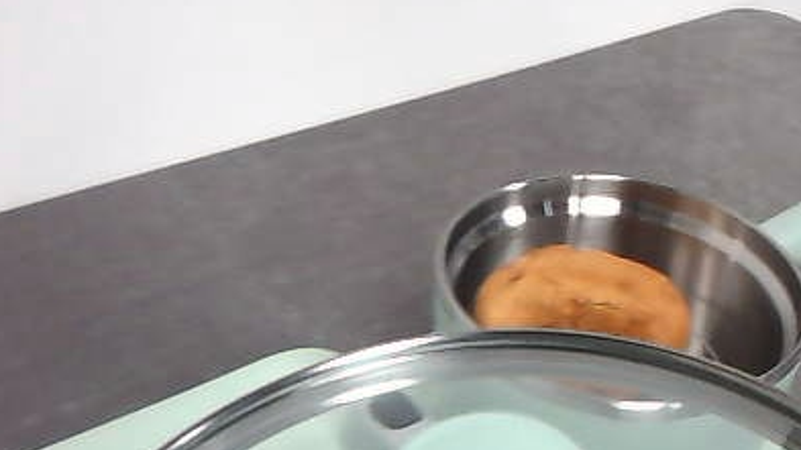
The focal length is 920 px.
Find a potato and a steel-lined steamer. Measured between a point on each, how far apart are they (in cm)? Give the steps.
Potato: at (579, 298), depth: about 39.0 cm
Steel-lined steamer: at (783, 322), depth: about 40.3 cm
Offset across the image: about 9.0 cm
Depth offset = 40.3 - 39.0 = 1.3 cm
Distance = sqrt(offset across the image^2 + depth offset^2) = sqrt(9.0^2 + 1.3^2) = 9.1 cm
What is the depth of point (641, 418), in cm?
34.1
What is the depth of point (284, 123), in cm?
73.9
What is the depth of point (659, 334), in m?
0.385
